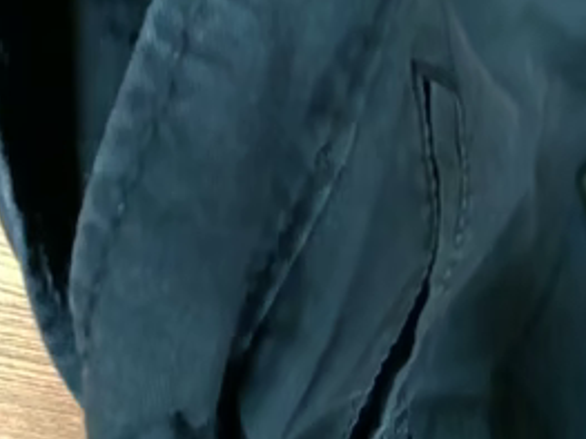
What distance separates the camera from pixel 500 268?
0.244 meters

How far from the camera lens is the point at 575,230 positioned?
0.830 ft

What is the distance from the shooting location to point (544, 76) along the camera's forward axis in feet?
0.792

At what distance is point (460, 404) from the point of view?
0.246 m

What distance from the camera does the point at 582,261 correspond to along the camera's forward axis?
0.835ft

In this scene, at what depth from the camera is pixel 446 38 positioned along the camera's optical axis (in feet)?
0.732

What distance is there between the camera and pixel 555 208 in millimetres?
250

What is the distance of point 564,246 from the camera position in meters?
0.252

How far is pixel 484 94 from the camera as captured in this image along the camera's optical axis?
0.756 ft

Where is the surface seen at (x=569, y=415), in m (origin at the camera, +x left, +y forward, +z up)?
(-0.094, 0.260, -0.068)
